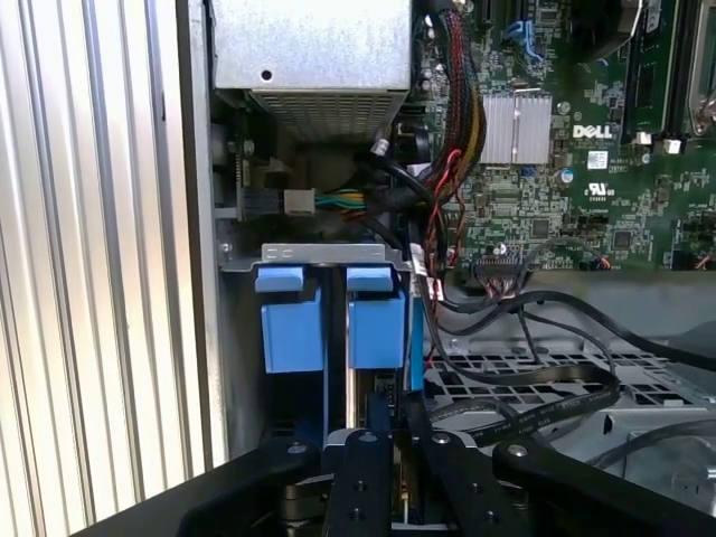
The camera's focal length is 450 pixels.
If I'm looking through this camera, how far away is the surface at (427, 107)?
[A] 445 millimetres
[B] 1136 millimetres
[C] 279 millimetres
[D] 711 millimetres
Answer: C
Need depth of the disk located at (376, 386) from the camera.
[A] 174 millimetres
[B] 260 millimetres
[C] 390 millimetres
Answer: A
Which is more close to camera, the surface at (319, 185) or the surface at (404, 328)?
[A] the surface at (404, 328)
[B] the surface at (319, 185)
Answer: A
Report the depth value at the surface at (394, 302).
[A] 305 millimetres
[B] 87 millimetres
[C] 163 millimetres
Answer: C
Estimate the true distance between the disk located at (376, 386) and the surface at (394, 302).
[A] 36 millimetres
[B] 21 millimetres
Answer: A
